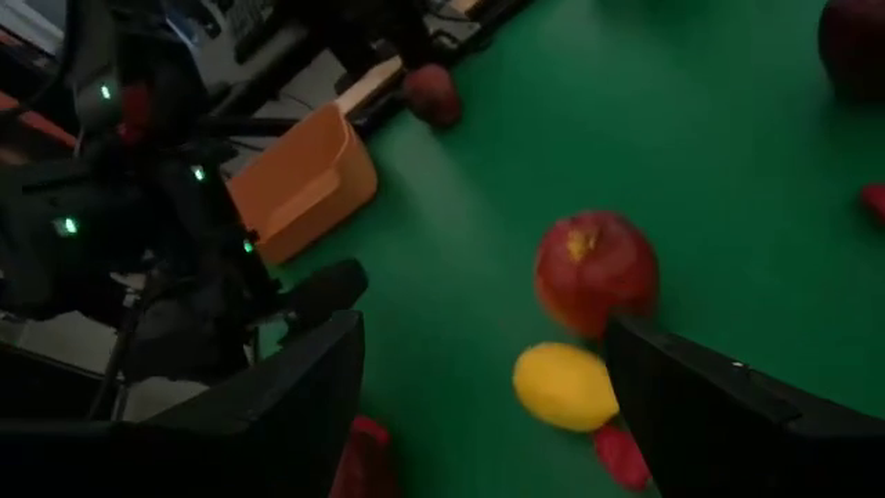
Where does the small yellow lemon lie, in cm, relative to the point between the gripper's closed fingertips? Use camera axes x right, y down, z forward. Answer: (5.7, 5.4, 15.7)
